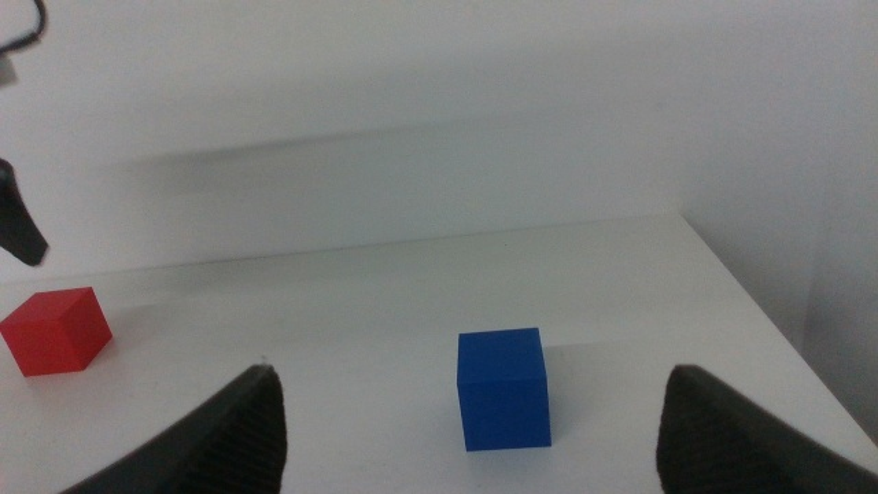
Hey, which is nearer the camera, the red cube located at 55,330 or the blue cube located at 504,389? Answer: The closer one is the blue cube.
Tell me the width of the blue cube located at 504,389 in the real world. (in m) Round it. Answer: I'd estimate 0.05m.
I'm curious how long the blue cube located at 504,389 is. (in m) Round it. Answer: around 0.07m
